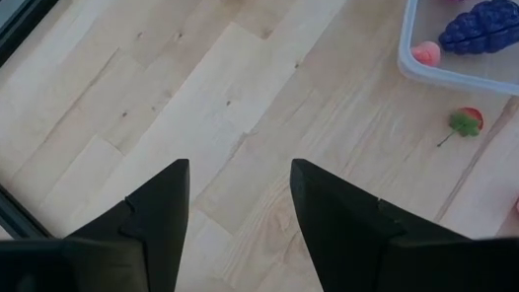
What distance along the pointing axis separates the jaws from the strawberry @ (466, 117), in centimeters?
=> Approximately 18.2 centimeters.
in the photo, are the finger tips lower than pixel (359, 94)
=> Yes.
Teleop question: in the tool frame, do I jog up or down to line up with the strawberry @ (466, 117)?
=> Down.
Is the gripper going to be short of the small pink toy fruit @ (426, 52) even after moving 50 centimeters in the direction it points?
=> No.
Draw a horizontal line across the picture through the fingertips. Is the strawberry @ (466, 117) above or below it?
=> Above.
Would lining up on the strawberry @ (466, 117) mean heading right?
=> Yes.
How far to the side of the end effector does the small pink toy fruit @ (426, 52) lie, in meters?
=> Right by 0.194 meters.
